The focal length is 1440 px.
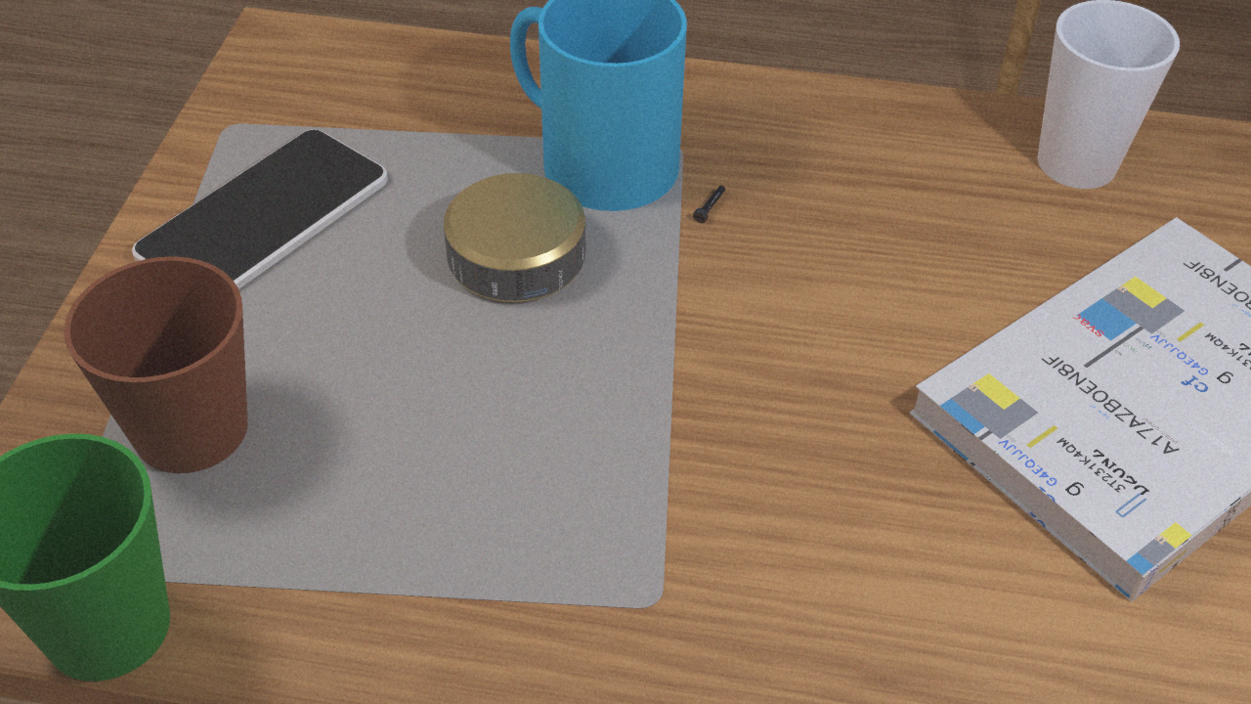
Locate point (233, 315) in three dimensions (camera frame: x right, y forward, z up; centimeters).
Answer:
(-20.5, 75.1, 1.9)

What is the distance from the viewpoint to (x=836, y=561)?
0.738 meters

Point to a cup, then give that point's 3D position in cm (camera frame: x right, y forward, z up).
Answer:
(68,534), at (-26.9, 69.5, -8.8)

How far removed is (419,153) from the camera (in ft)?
3.123

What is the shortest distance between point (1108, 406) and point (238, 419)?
1.540 feet

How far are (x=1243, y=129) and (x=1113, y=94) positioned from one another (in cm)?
16.8

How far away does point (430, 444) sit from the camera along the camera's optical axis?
0.785 m

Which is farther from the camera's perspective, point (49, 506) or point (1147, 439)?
point (1147, 439)

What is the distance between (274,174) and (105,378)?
26.0 centimetres

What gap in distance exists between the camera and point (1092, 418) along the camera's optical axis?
77.4 cm

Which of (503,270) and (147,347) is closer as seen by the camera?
(147,347)

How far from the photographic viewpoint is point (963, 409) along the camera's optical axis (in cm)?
77.7

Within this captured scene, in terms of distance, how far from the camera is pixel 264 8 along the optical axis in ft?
7.408

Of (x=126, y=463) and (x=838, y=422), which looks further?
(x=838, y=422)

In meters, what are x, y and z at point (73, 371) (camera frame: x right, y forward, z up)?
(-0.315, 0.819, -0.011)

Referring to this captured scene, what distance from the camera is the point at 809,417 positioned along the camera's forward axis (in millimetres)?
803

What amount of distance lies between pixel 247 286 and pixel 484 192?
6.03 inches

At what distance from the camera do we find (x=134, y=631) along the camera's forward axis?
66.6 cm
